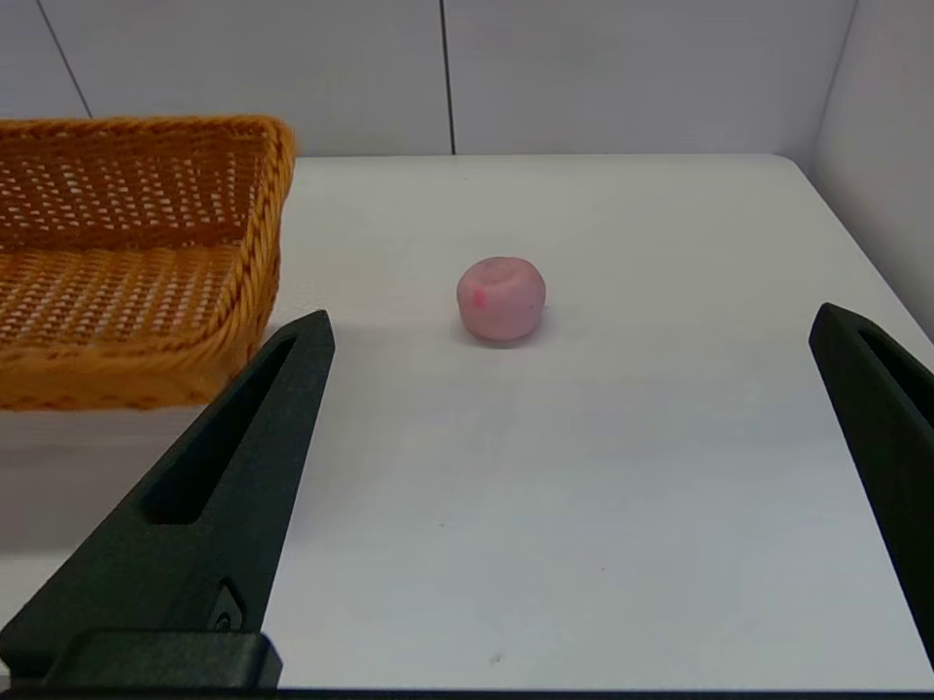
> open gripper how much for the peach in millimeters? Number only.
58
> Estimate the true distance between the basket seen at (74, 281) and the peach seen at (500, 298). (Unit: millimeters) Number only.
281
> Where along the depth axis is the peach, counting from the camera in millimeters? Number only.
401
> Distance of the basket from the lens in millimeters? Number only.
410
